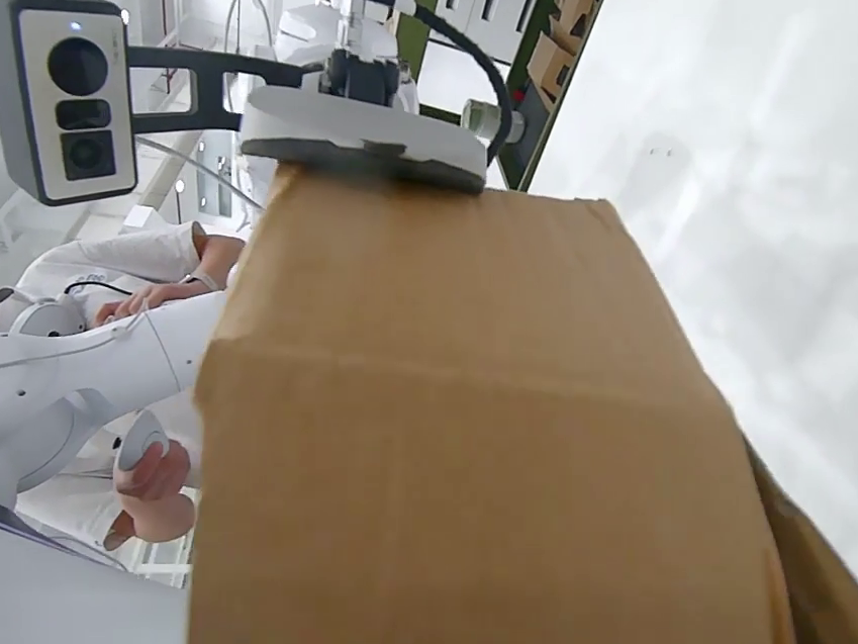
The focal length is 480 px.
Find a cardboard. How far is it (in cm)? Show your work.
Pixel: (480, 475)
Edges: (204, 442), (747, 458)
Size in the image = sqrt((747 - 204)^2 + (458 - 442)^2) = 543 px
True size ≈ 7.4 cm
Depth = focal length * true size / size in the image = 480 * 7.4 / 543 = 6.5 cm
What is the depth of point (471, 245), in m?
0.099
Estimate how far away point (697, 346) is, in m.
0.330
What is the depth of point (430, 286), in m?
0.084
